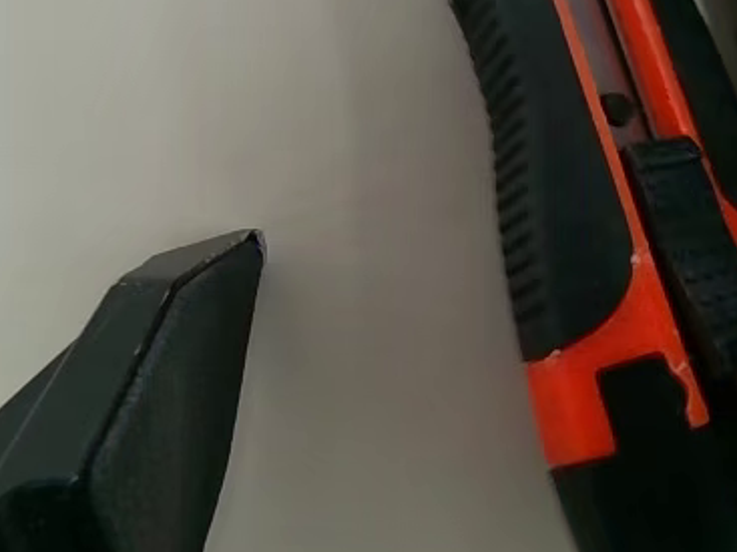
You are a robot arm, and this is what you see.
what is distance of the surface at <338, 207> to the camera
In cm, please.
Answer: 10.6 cm
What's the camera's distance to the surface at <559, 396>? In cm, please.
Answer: 8.9 cm
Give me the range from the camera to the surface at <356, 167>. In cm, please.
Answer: 10.7 cm
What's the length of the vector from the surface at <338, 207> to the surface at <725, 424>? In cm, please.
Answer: 5.5 cm
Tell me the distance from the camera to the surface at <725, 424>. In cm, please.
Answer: 9.1 cm
